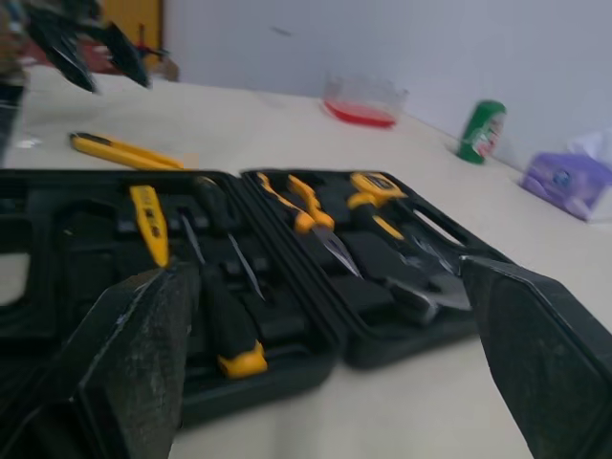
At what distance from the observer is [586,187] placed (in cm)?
54.1

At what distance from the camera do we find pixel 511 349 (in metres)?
0.08

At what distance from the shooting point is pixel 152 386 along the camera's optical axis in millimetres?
67

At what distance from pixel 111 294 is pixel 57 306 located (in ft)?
0.52

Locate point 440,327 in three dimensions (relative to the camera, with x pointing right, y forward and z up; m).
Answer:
(0.081, 0.226, -0.059)

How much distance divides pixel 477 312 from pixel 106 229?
0.26m

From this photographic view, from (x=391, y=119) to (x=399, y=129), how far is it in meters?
0.04

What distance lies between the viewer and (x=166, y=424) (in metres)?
0.07

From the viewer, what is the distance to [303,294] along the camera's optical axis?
0.762ft

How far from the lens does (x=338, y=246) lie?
28.9 cm

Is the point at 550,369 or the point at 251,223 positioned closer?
the point at 550,369

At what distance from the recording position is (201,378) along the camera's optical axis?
18.2cm

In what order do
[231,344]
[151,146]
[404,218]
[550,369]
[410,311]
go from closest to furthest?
[550,369], [231,344], [410,311], [404,218], [151,146]

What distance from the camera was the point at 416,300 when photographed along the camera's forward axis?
9.78 inches

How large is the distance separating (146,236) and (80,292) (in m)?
0.06

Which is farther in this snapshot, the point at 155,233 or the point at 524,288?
the point at 155,233

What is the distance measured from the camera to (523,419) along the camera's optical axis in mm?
72

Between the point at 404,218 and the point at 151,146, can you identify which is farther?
the point at 151,146

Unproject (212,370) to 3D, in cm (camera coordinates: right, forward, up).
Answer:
(-4.7, 18.8, -7.0)

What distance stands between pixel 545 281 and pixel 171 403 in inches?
3.04

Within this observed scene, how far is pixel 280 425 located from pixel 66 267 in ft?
0.53

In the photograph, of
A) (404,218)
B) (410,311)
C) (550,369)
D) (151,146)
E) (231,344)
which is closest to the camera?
(550,369)

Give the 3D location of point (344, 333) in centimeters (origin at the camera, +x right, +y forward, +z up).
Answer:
(2.1, 20.8, -5.7)
